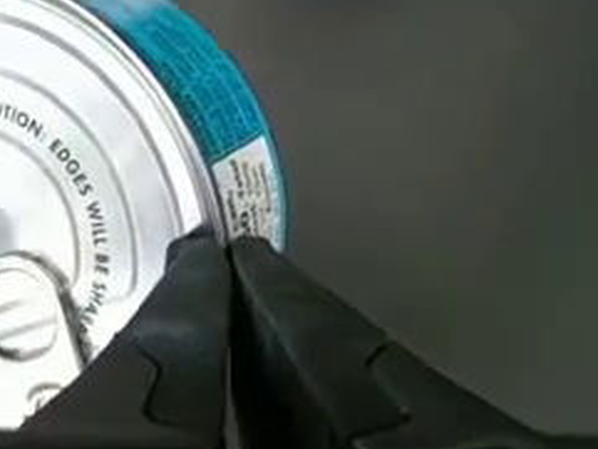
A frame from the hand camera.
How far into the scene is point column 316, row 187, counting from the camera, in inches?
9.9

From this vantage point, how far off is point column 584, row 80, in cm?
26.1

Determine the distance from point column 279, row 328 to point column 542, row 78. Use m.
0.202

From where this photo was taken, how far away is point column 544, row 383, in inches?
10.0

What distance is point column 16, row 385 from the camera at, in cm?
12.4

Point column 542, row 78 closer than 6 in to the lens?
No

